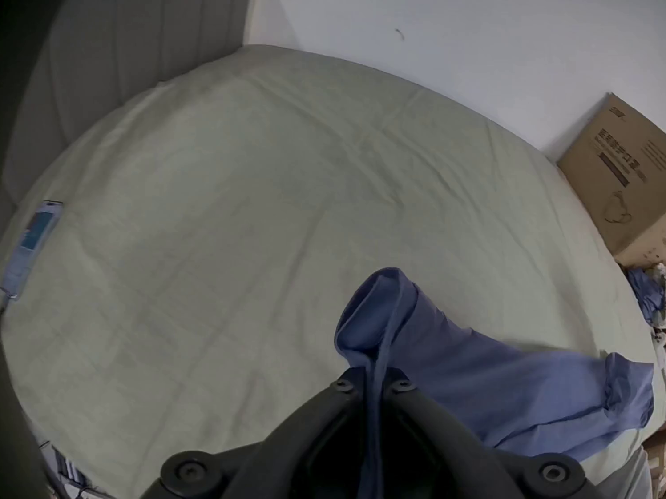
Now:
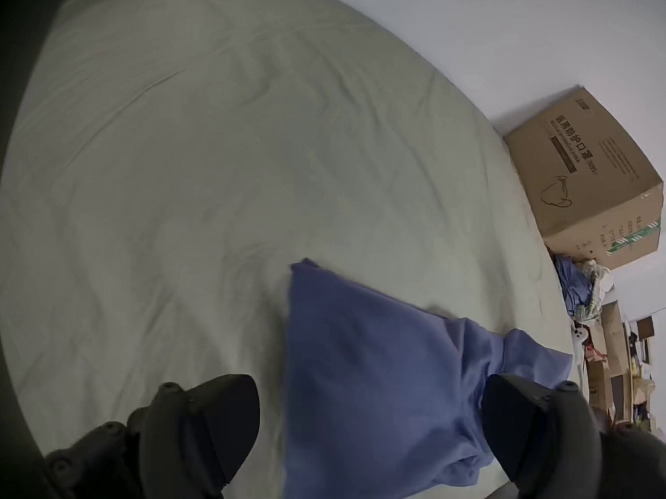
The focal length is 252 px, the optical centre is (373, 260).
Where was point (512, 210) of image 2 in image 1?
[583, 243]
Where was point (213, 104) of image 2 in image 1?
[372, 228]
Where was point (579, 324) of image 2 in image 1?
[658, 329]
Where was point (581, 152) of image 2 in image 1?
[628, 162]
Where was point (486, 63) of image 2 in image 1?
[526, 99]
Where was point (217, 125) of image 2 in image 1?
[386, 248]
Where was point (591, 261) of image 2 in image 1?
[659, 265]
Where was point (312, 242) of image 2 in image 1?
[473, 324]
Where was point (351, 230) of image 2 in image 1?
[490, 308]
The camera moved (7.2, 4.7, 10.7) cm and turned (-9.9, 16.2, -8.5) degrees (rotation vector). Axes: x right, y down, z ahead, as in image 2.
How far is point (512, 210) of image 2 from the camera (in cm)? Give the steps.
In image 1: (583, 243)
Lens distortion: too large to triangulate
Depth ≈ 57.1 cm
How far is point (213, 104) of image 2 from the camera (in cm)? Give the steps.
In image 1: (372, 228)
Lens distortion: too large to triangulate
Depth ≈ 16.8 cm
